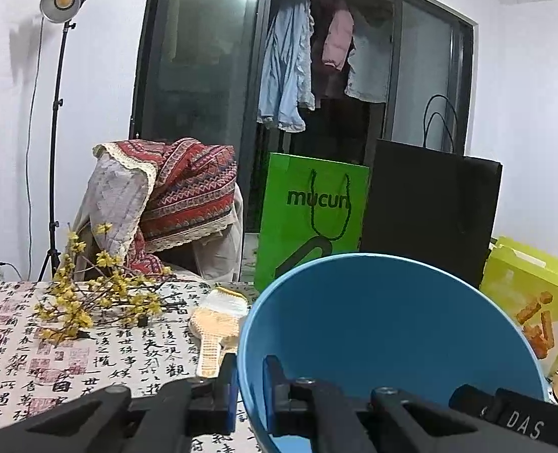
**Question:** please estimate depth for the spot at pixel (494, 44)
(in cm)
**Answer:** 259.7 cm

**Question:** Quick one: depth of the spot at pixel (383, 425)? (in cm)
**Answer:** 7.9 cm

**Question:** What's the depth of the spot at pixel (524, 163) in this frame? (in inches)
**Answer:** 98.0 in

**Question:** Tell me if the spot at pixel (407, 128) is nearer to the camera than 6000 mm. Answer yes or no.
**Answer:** yes

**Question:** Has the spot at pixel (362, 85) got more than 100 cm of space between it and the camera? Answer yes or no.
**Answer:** yes

